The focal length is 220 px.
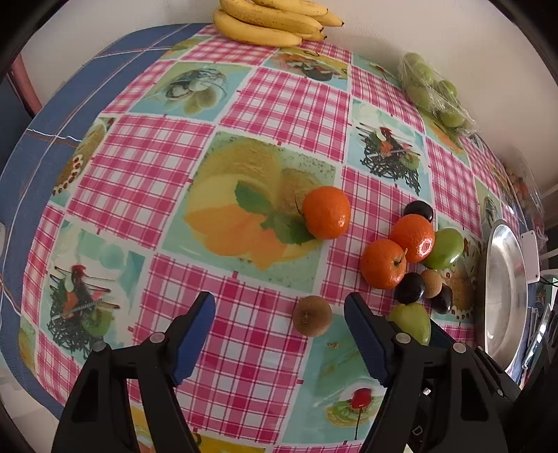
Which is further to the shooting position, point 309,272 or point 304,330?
point 309,272

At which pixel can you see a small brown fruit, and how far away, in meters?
(311, 315), 0.123 meters

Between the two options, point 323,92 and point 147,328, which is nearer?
point 147,328

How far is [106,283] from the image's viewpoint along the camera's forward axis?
0.406ft

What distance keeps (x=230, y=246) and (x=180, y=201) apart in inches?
2.12

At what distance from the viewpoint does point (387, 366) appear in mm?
62

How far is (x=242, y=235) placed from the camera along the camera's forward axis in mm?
152

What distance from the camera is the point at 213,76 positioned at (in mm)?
195

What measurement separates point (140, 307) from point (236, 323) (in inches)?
2.83

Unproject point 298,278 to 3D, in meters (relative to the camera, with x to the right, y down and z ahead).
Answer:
(0.014, 0.028, 0.150)

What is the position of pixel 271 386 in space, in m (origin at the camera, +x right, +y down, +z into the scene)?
(-0.004, 0.104, 0.125)

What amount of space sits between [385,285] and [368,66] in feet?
1.279

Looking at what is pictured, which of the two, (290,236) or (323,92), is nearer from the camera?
(290,236)

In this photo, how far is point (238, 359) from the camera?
128 mm

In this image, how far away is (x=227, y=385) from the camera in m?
0.120

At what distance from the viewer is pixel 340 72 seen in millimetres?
237

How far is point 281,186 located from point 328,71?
22.1cm

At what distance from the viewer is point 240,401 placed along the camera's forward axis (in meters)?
0.118
